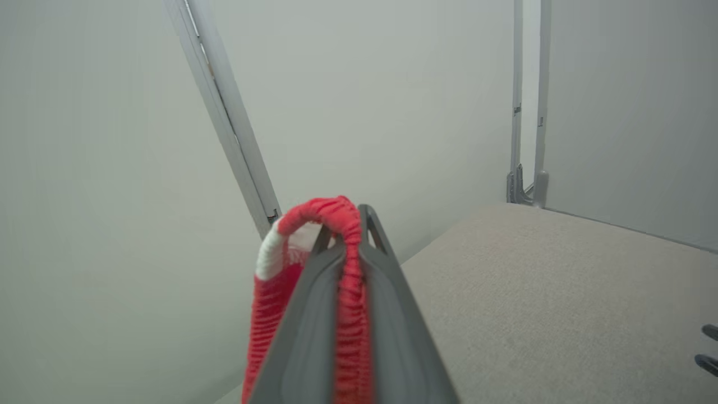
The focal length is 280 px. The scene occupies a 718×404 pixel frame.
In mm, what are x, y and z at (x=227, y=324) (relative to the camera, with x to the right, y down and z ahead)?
(-312, 308, 641)

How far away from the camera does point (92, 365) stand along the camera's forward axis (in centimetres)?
50.3

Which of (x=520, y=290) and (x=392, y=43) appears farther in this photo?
(x=392, y=43)

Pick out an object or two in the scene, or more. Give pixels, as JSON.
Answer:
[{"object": "gathered red elastic band", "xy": [350, 281]}]

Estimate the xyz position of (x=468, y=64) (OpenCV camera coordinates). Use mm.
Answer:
(346, -413, 865)

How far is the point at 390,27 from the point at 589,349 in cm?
75.0

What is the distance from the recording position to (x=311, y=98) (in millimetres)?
626

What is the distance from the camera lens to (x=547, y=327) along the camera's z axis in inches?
15.31

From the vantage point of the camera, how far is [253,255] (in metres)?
0.64

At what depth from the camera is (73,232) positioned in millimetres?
447

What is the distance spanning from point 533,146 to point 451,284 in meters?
0.87

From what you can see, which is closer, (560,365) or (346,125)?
(560,365)

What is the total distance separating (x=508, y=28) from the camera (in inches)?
36.40

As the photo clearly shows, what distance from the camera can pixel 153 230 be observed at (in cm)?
51.5

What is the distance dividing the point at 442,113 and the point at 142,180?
786 millimetres

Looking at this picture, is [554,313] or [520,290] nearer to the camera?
[554,313]

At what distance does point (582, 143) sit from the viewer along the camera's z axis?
3.081 ft

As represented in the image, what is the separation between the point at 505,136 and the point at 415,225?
1.741ft
